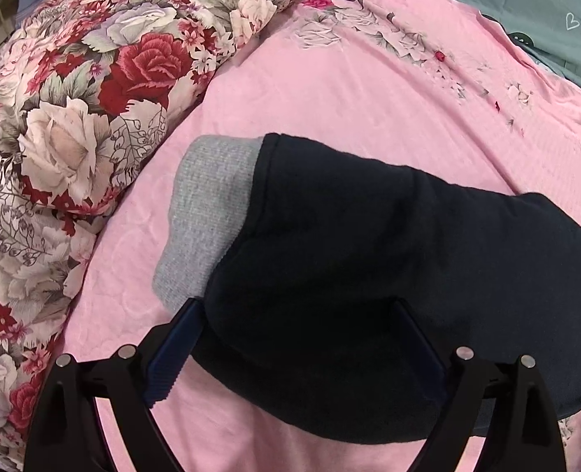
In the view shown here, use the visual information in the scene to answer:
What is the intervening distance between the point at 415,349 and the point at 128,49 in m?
0.234

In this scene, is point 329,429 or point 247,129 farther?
point 247,129

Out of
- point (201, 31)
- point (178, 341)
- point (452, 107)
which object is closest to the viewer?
point (178, 341)

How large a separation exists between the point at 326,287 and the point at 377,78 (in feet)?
0.670

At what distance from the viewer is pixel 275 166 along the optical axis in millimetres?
106

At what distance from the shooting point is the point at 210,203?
0.346 ft

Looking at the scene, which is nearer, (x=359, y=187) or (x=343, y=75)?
(x=359, y=187)

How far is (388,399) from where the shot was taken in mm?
96

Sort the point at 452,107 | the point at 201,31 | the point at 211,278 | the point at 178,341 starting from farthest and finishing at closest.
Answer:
the point at 452,107
the point at 201,31
the point at 211,278
the point at 178,341

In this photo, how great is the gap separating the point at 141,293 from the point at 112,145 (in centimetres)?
9.8

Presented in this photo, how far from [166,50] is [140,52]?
21mm

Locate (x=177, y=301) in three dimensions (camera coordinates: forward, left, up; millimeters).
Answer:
(109, 54, -31)

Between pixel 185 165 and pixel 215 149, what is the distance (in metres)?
0.016

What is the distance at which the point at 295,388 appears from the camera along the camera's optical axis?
0.334 ft

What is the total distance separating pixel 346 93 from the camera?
0.190 metres

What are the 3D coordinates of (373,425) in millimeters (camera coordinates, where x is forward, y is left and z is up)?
(94, -41, -94)

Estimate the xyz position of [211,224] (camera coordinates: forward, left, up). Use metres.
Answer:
(0.106, 0.034, 0.005)

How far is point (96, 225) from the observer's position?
5.60 inches

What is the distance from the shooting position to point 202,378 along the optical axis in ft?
0.380

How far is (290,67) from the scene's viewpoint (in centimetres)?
20.4

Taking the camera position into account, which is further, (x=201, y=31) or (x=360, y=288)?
(x=201, y=31)

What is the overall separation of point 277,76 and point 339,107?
6.9 cm

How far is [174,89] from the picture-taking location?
157mm
